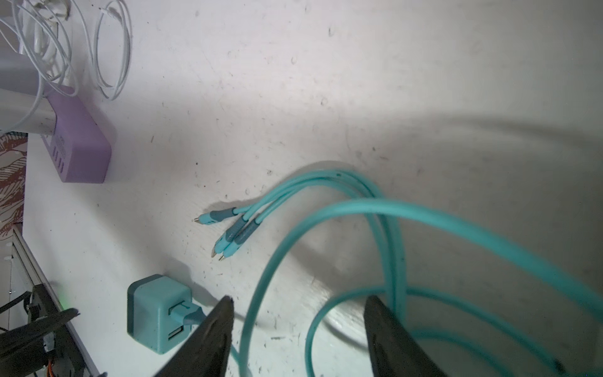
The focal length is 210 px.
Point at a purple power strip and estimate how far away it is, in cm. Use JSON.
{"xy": [78, 145], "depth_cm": 21.4}
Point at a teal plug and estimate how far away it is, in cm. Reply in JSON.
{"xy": [164, 312], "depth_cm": 15.1}
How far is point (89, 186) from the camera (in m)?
0.268
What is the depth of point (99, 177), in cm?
24.1
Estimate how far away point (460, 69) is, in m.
0.085
